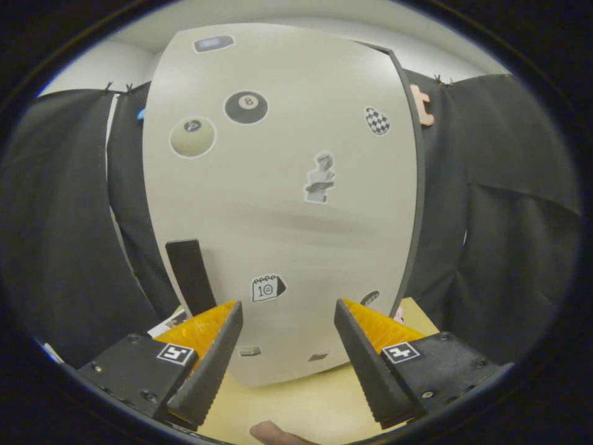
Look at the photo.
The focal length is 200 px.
<question>Of the two, the surface at (440,287) and the surface at (302,136), which is closest to the camera?</question>
<answer>The surface at (302,136) is nearer.</answer>
<question>Is the surface at (396,331) less than 4 centimeters away from where the picture was taken? (Y/N)</question>
<answer>N</answer>
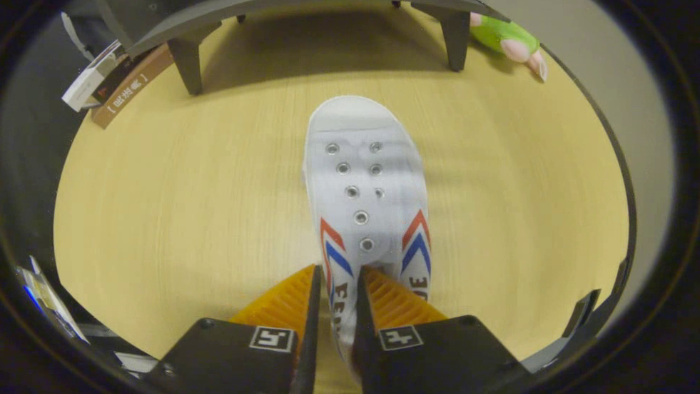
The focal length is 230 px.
<question>Of the two, the surface at (229,230) and the surface at (499,93), which is closest to the camera?</question>
<answer>The surface at (229,230) is nearer.</answer>
<question>Is the surface at (325,342) less than 30 centimeters away from where the picture was taken? (Y/N)</question>
<answer>Y</answer>
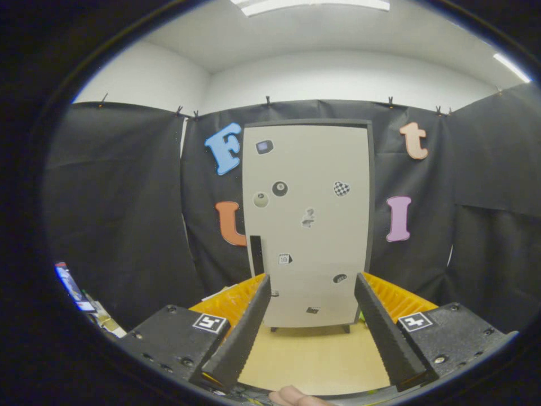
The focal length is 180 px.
<question>Of the two, the surface at (418,202) and the surface at (289,82), which is closest to the camera?</question>
<answer>The surface at (418,202) is nearer.</answer>
<question>Is the surface at (422,260) less than 40 centimeters away from where the picture was taken? (Y/N)</question>
<answer>N</answer>
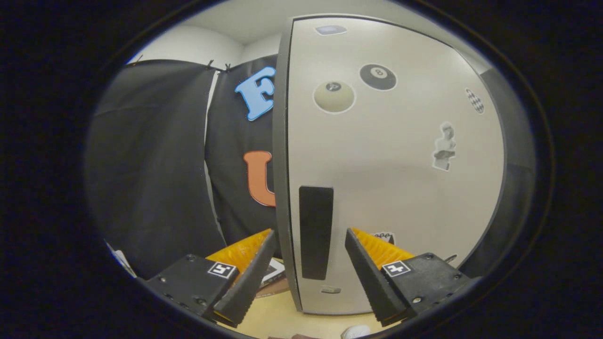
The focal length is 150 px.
<question>Of the two, the surface at (361,270) and the surface at (318,133), which is closest to the camera?</question>
<answer>The surface at (361,270) is nearer.</answer>
<question>Is the shoe cabinet door at pixel (391,188) less than 9 centimeters away from where the picture was taken? (Y/N)</question>
<answer>N</answer>
